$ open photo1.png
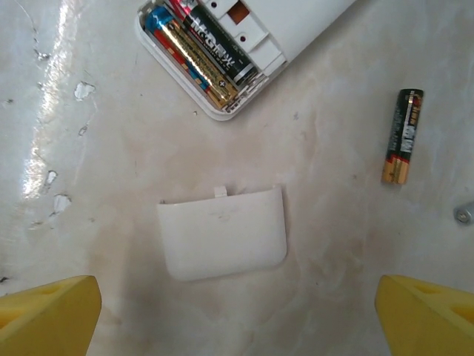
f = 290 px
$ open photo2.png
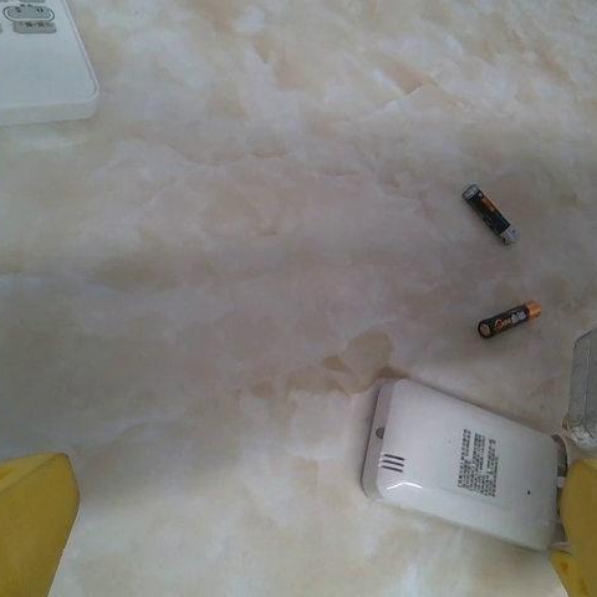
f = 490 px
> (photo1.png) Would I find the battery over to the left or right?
right
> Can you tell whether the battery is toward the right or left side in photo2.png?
right
